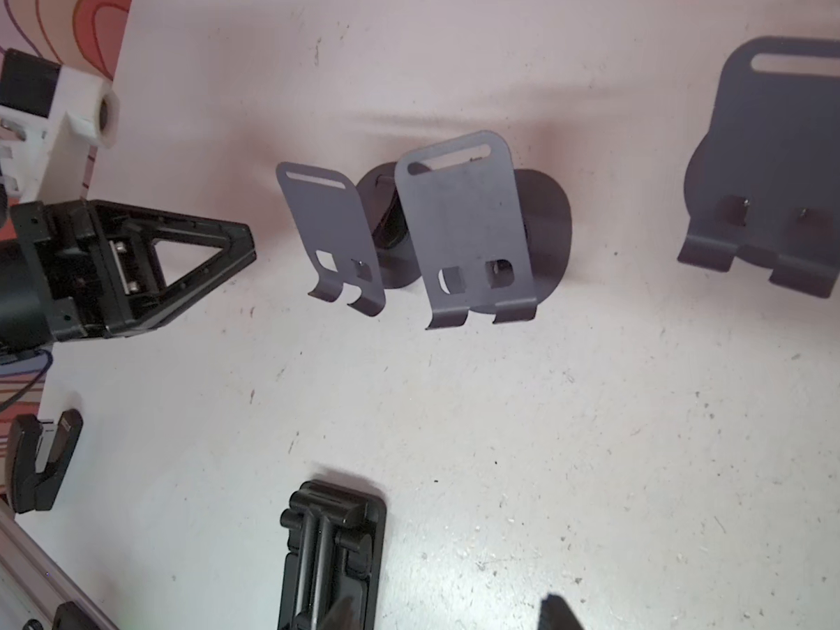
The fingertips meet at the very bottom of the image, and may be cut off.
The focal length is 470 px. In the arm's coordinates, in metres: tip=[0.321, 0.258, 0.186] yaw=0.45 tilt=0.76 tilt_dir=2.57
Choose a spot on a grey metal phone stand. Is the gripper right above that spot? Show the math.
Grey metal phone stand: pixel (804, 158)
Spot straight below the gripper: (599, 511)
Gap right in the image: about 0.088 m
Gap up in the image: about 0.130 m
Image right, in the arm's axes = (cos(yaw), sin(yaw)) = (cos(0.45), sin(0.45)) = (0.900, 0.435)
Image up, in the arm's axes = (-sin(yaw), cos(yaw)) = (-0.435, 0.900)
Move = gap right * image right + gap up * image up = 0.088 * (0.900, 0.435) + 0.130 * (-0.435, 0.900) = (0.023, 0.155) m
Goal = tip + move = (0.321, 0.258) + (0.023, 0.155) = (0.344, 0.413) m
Distance to move = sqrt(0.023^2 + 0.155^2) = 0.157 m
Lined up (within 0.02 m)? 0.157 >= 0.02, so no
